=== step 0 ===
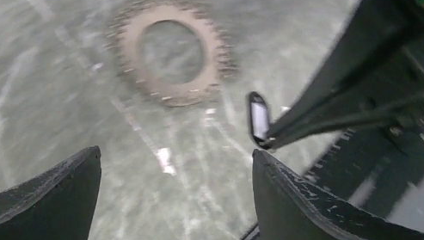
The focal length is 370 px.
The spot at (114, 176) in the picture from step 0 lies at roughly 0.392 metres from the camera.
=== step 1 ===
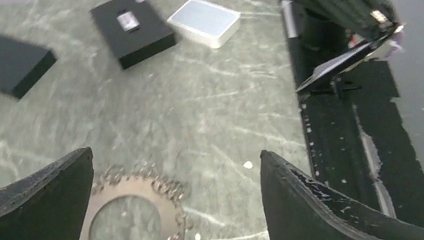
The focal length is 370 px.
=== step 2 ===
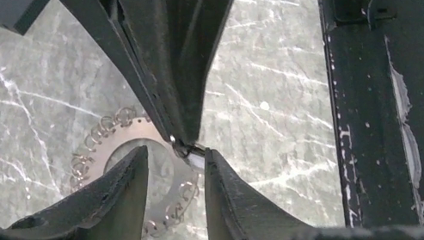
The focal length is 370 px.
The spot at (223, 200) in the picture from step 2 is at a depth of 0.094 metres.
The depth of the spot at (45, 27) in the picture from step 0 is 0.407 metres.
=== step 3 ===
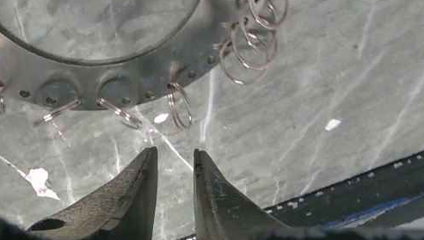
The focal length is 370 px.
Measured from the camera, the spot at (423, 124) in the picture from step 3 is 0.254 metres away.
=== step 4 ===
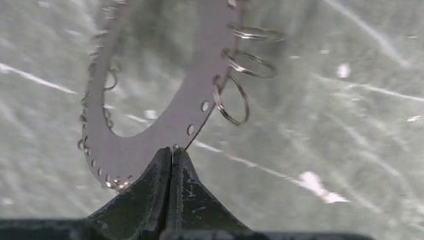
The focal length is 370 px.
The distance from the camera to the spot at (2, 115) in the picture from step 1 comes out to 0.562 metres.
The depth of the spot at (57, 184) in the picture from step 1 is 0.107 metres.
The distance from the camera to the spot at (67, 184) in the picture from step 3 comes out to 0.216 metres.
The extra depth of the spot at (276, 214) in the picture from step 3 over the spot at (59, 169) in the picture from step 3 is 0.095 metres.
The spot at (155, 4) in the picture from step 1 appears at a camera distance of 0.683 metres.
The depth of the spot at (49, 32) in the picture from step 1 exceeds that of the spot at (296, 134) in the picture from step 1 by 0.193 metres.
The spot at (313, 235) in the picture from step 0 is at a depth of 0.079 metres.
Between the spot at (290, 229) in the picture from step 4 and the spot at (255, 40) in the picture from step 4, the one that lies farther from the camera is the spot at (290, 229) in the picture from step 4.
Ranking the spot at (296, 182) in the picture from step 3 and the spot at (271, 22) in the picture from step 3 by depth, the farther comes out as the spot at (296, 182) in the picture from step 3.
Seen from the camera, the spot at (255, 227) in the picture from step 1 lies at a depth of 0.414 metres.
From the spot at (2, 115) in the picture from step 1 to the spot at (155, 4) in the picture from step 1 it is 0.330 metres.
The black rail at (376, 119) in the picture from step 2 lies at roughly 0.403 metres from the camera.
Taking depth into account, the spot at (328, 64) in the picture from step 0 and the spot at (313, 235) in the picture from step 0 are 0.142 metres apart.
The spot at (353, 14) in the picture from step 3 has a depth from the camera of 0.172 metres.
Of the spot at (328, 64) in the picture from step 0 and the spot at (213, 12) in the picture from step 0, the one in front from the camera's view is the spot at (328, 64) in the picture from step 0.
